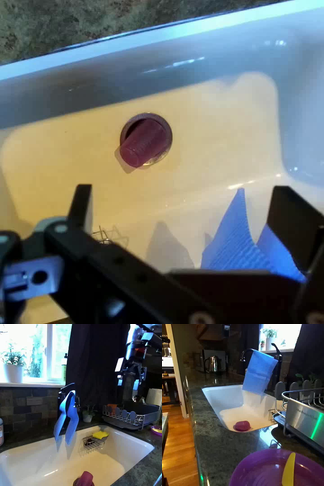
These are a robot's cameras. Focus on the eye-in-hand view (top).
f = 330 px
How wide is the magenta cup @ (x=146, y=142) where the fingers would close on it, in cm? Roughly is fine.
7
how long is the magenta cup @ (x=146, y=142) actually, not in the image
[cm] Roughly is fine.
11
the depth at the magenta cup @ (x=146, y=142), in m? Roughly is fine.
0.66
